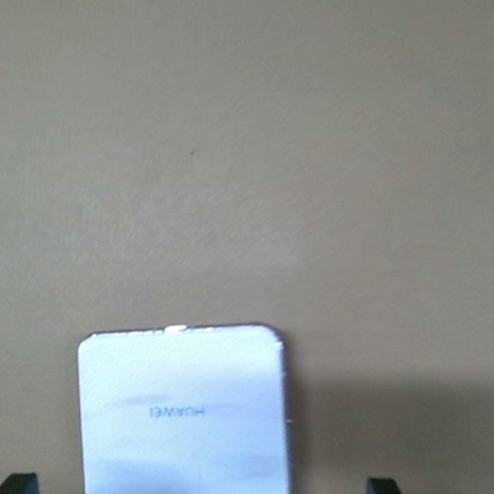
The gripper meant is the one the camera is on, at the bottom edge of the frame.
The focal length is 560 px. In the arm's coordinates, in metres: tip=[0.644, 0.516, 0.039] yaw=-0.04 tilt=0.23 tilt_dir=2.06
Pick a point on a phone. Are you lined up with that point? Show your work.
Phone: pixel (185, 445)
Where the gripper would land: (223, 468)
Offset right in the picture ≈ -0.013 m
Offset up in the picture ≈ 0.007 m
Picture right, in the arm's axes = (cos(yaw), sin(yaw)) = (cos(-0.04), sin(-0.04)) = (0.999, -0.040)
Picture up, in the arm's axes = (-sin(yaw), cos(yaw)) = (0.040, 0.999)
Move = offset right × picture right + offset up × picture up = -0.013 × (0.999, -0.040) + 0.007 × (0.040, 0.999) = (-0.013, 0.008) m
Goal = tip + move = (0.644, 0.516) + (-0.013, 0.008) = (0.631, 0.524) m
Length of the move = √((-0.013)² + 0.008²) = 0.015 m
Lined up (within 0.02 m)? 0.015 < 0.02, so yes
